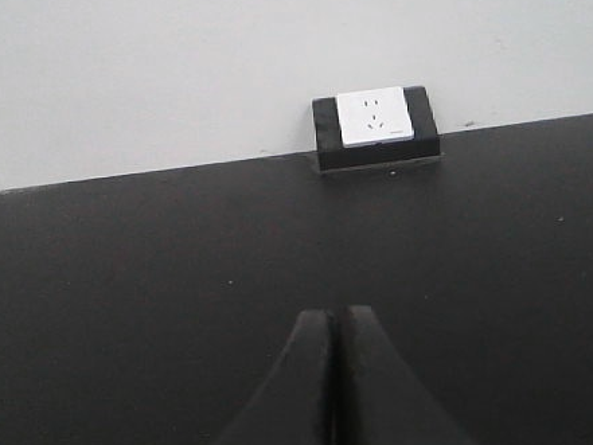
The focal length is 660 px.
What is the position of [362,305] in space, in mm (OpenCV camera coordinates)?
(49, 62, 491)

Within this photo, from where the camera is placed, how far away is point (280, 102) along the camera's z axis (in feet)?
2.726

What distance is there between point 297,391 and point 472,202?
1.881 ft

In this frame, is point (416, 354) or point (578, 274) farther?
point (578, 274)

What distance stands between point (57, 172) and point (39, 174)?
0.87 inches

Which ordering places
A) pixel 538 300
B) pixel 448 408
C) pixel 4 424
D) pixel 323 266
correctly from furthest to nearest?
pixel 323 266 → pixel 538 300 → pixel 4 424 → pixel 448 408

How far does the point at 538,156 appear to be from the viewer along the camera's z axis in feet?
2.373

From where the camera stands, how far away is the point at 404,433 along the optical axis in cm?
7.7

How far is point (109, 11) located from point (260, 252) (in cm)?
38.3

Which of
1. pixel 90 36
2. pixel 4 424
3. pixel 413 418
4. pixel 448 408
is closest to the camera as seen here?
pixel 413 418

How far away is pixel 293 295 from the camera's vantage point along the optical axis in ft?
1.710

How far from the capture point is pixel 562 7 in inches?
30.96

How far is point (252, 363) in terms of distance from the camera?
0.447 m

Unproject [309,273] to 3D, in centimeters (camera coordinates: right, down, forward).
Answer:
(1.1, 4.2, 54.8)

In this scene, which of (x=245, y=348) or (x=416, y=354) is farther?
(x=245, y=348)

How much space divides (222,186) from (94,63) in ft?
0.727

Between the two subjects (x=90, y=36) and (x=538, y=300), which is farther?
(x=90, y=36)

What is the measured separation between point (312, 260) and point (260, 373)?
0.154 meters

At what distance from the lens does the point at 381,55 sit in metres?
0.808

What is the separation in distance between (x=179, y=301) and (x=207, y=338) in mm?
65

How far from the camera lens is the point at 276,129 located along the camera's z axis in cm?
84.5

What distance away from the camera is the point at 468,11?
2.584 feet

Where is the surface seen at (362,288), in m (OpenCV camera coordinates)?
(0.052, 0.051, 0.514)
